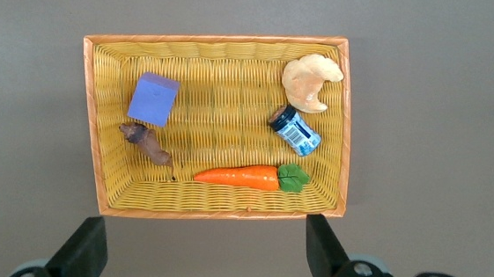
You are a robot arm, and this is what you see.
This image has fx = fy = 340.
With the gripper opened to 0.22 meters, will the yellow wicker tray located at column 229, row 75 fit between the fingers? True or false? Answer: false
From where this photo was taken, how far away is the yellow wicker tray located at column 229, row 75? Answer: About 0.570 meters from the camera.
